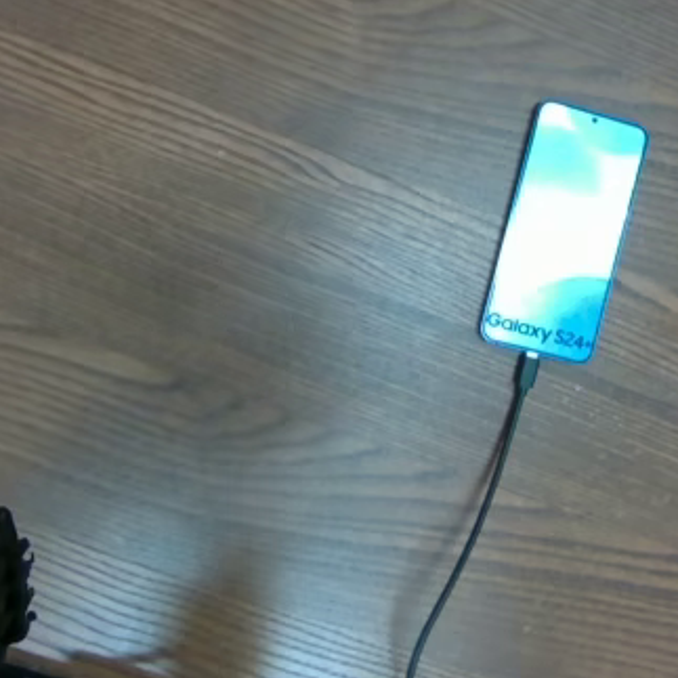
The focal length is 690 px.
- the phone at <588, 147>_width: 2.9 in
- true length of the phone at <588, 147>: 6.1 in
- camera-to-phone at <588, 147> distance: 16.9 in
